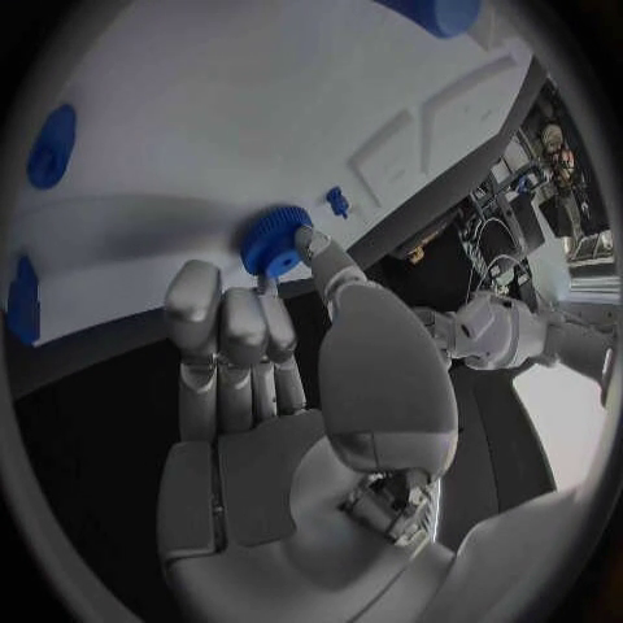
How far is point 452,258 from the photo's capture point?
2.084 meters

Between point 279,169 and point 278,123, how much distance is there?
0.025 metres

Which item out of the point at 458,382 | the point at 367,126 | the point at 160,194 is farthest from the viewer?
the point at 458,382

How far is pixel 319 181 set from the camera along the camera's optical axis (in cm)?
10.9

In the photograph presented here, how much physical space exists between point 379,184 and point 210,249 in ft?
0.487

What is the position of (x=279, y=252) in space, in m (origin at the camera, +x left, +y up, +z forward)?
(0.019, 0.035, 0.125)

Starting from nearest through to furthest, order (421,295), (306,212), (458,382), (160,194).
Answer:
(160,194), (306,212), (458,382), (421,295)

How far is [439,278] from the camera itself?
7.334ft

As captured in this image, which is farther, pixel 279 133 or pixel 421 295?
pixel 421 295

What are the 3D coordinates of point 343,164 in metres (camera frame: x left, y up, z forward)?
(-0.025, 0.081, 0.103)

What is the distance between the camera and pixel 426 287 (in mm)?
2378

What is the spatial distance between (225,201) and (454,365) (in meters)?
3.235

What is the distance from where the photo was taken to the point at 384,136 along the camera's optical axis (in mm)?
88

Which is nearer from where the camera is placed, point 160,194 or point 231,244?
point 160,194

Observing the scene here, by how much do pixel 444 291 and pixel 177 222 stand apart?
306.5cm

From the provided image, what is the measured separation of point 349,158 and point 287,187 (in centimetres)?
4.6

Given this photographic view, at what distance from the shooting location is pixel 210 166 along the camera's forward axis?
61mm

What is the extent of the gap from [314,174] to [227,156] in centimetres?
5.9

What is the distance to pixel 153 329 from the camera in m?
0.157

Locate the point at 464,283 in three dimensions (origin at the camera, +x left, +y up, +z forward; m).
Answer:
(-2.384, 0.339, 2.002)

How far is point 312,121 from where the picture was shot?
6.6 cm

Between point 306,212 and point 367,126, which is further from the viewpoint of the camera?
point 306,212

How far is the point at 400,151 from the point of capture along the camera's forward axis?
4.05 inches
